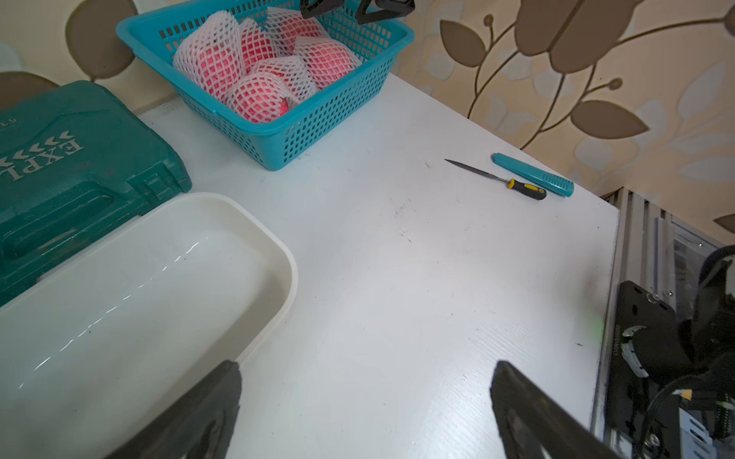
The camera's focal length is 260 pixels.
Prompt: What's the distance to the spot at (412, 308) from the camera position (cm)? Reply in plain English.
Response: The spot at (412, 308) has a depth from the camera of 30.8 centimeters.

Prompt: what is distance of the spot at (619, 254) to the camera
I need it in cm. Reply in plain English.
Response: Seen from the camera, the spot at (619, 254) lies at a depth of 40.2 centimeters.

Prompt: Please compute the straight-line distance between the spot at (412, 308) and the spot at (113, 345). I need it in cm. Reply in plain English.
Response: The spot at (412, 308) and the spot at (113, 345) are 30.1 centimeters apart.

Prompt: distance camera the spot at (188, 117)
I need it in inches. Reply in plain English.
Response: The camera is separated from the spot at (188, 117) by 15.8 inches.

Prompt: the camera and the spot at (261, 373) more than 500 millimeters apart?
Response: No

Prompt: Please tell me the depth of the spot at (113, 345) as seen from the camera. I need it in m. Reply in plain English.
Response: The depth of the spot at (113, 345) is 0.242 meters.

